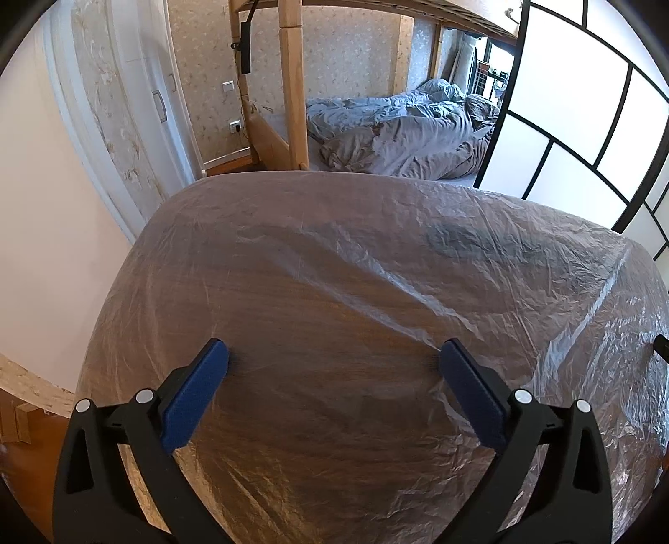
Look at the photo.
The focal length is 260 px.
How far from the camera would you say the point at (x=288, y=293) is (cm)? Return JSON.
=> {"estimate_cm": 13.0}
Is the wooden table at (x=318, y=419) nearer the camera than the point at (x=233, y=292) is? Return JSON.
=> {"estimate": true}
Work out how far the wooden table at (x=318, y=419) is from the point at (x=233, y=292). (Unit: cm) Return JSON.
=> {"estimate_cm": 7.8}
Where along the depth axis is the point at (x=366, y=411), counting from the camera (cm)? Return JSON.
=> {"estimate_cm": 9.7}
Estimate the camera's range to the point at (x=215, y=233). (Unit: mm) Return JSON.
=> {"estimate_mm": 156}
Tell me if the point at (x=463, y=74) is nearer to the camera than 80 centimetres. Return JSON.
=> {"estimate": false}
